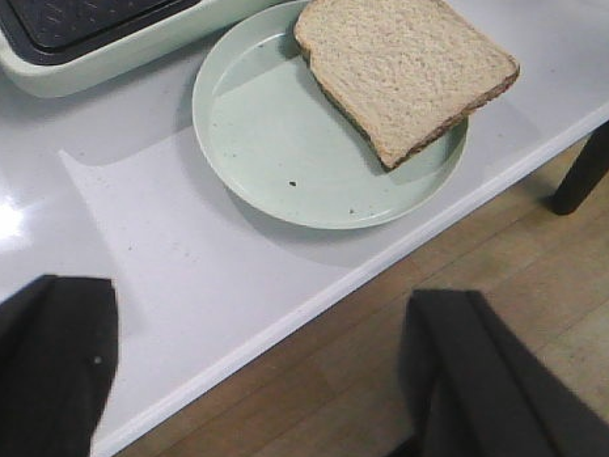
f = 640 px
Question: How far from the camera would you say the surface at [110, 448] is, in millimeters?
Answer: 360

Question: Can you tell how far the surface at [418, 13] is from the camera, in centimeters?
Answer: 46.0

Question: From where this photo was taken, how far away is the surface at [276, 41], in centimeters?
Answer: 47.1

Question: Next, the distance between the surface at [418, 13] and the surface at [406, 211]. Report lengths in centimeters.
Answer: 15.3

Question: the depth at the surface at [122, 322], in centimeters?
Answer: 38.5

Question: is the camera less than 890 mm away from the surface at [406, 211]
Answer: Yes.

